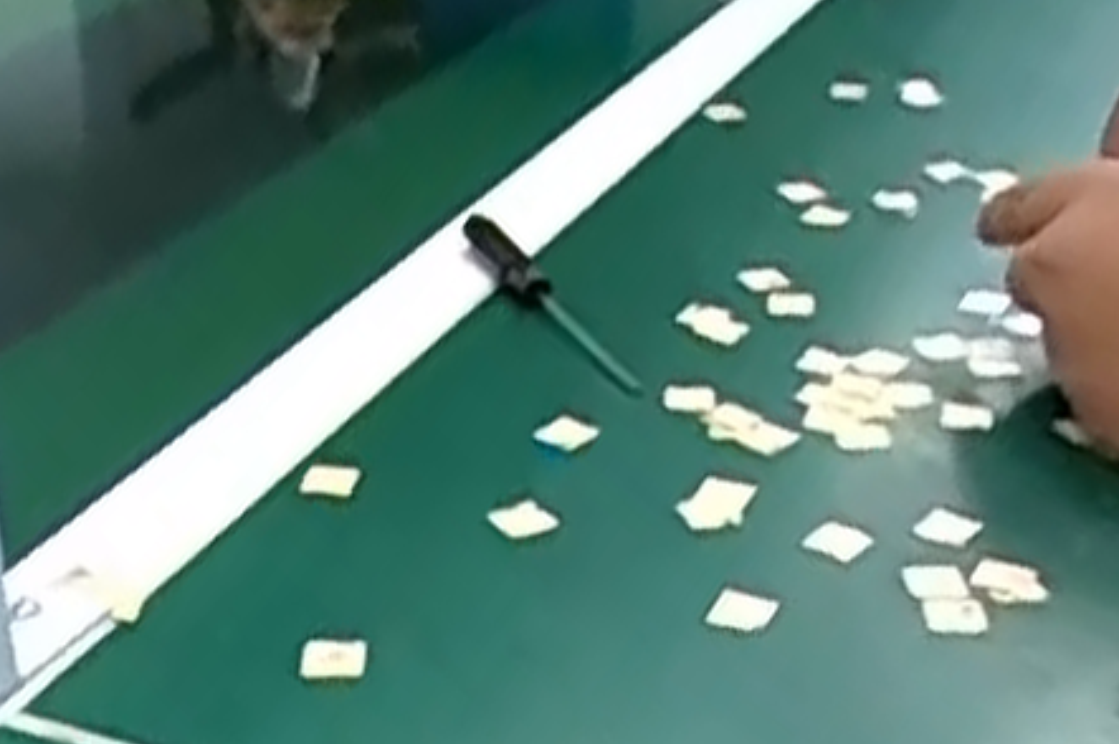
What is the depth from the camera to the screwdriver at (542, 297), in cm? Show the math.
Edges: (464, 220), (639, 395)
True span across the line of sight ~ 8.7 cm
Apparent span = sqrt((639 - 464)**2 + (395 - 220)**2) = 247 px
Focal length ~ 2010 px
Depth = focal length * true span / apparent span = 2010 * 8.7 / 247 = 70.8 cm
